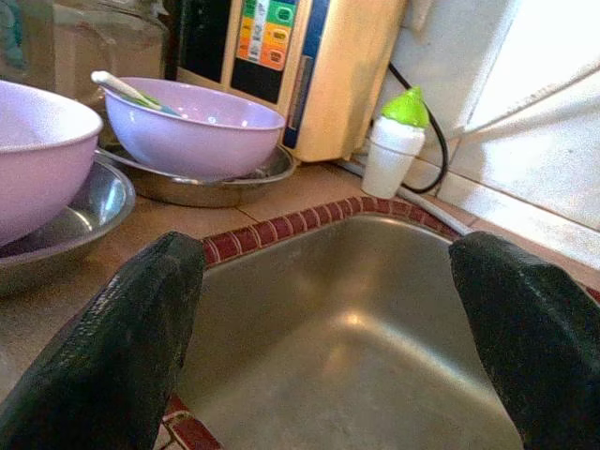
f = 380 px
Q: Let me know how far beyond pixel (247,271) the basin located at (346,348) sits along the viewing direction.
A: approximately 12.8 centimetres
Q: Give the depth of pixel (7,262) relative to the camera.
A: approximately 13.0 centimetres
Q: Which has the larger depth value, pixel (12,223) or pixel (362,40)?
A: pixel (362,40)
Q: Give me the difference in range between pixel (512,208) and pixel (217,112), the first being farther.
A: approximately 6.1 centimetres
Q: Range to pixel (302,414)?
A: approximately 31.7 centimetres
